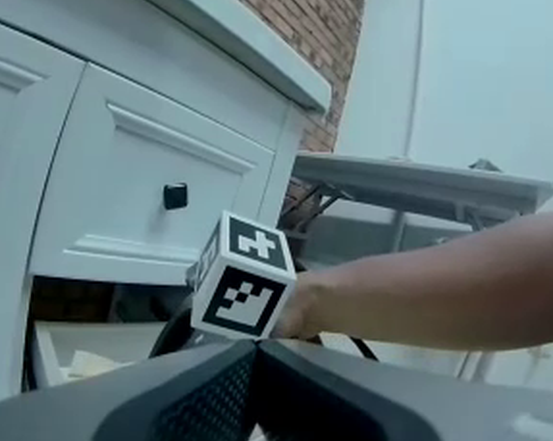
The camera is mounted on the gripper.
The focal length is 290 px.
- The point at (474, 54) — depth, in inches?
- 37.4 in
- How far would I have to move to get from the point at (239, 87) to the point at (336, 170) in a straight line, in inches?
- 16.0 in
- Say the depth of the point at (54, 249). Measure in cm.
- 25.1 cm
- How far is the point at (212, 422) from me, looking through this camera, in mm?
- 75 mm
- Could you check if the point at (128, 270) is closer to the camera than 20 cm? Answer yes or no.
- no
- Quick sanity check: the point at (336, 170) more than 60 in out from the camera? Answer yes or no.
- no
